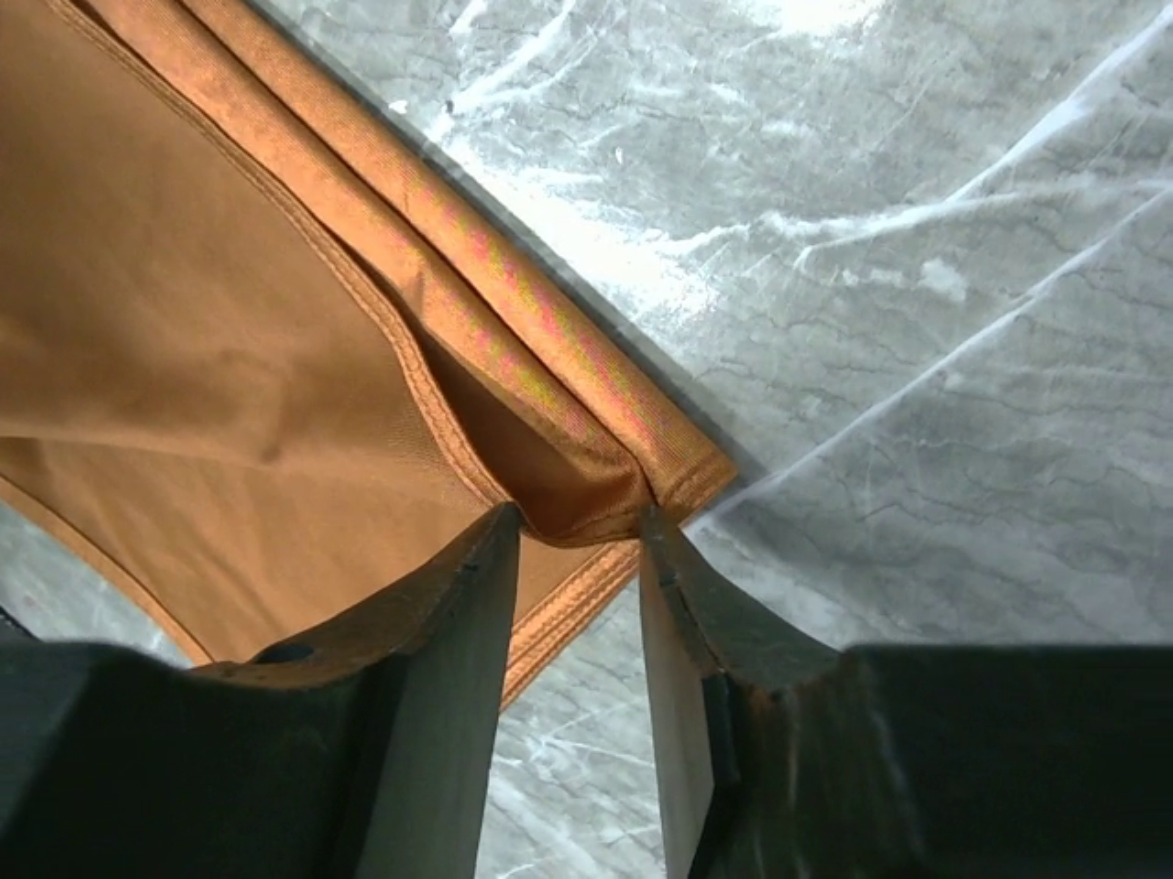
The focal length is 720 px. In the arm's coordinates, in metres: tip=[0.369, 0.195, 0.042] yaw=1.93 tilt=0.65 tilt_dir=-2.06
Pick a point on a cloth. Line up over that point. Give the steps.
Cloth: at (283, 365)
Where the gripper would land: (614, 488)
Error right in the picture ≈ -0.108 m
Error up in the picture ≈ 0.013 m
Picture right, in the arm's axes = (cos(yaw), sin(yaw)) = (cos(1.93), sin(1.93)) = (-0.352, 0.936)
Picture up, in the arm's axes = (-sin(yaw), cos(yaw)) = (-0.936, -0.352)
Move = error right * picture right + error up * picture up = -0.108 * (-0.352, 0.936) + 0.013 * (-0.936, -0.352) = (0.026, -0.106) m
Target = tip + move = (0.369, 0.195) + (0.026, -0.106) = (0.395, 0.089) m
Distance to move = sqrt(0.026^2 + (-0.106)^2) = 0.109 m
Lined up before moving (within 0.02 m)? 0.109 >= 0.02, so no
